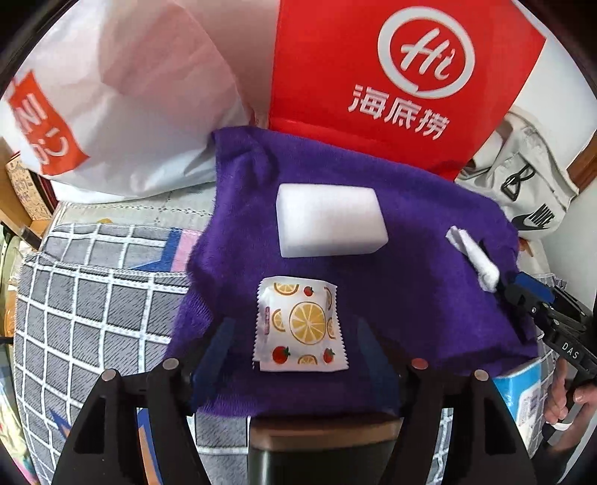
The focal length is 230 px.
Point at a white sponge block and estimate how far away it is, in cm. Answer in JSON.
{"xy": [320, 219], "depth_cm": 15.6}
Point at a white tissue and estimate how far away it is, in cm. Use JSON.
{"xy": [461, 240], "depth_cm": 20.1}
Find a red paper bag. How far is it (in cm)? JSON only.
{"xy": [399, 81], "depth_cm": 12.6}
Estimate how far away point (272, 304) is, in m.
0.148
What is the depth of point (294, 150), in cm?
18.7
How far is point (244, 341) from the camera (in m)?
0.131
